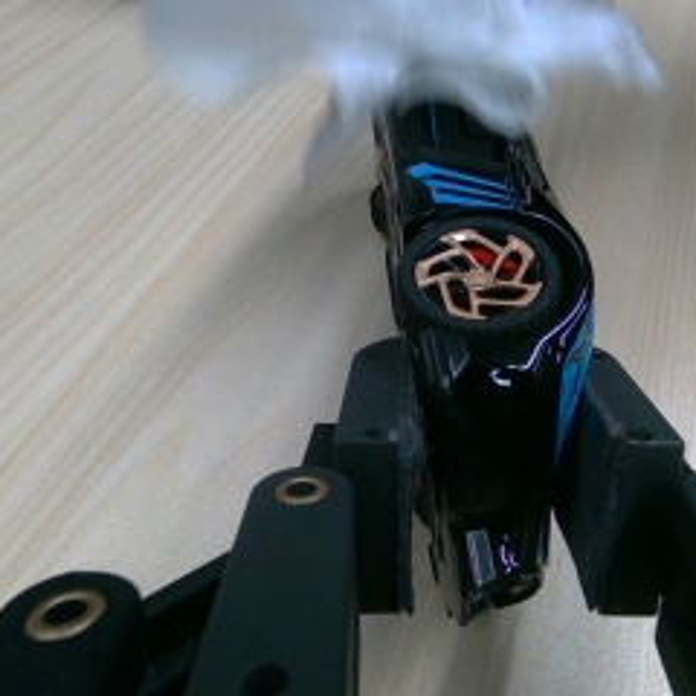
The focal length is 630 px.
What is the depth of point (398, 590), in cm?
7.5
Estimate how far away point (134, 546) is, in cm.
12.7
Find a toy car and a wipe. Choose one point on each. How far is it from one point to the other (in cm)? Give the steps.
Toy car: pixel (488, 262), depth ~ 7.6 cm
Wipe: pixel (471, 53), depth ~ 8.8 cm
Offset in the image plane ~ 3.1 cm
Depth offset = 8.8 - 7.6 = 1.2 cm
Total distance = sqrt(offset in the image plane**2 + depth offset**2) = sqrt(3.1**2 + 1.2**2) = 3.3 cm
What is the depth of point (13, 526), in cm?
13.0
